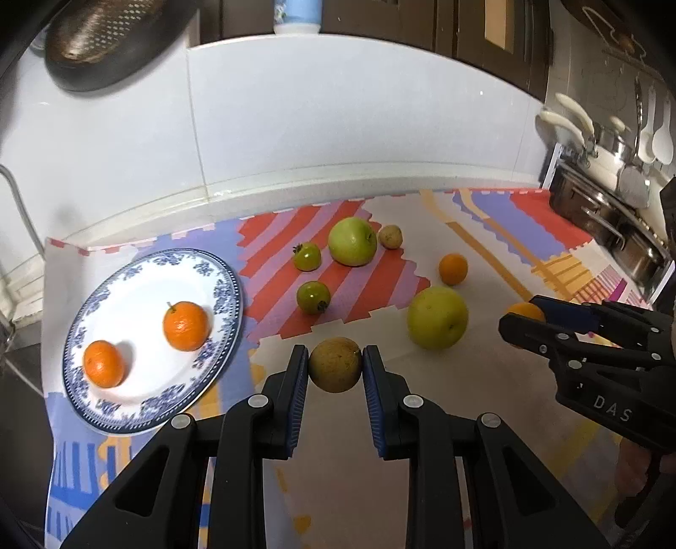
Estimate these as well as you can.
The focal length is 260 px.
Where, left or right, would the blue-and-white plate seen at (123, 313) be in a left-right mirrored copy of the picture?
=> right
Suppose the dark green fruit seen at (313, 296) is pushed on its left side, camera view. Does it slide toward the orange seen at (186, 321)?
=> no
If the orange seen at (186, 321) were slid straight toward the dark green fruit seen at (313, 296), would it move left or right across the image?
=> right
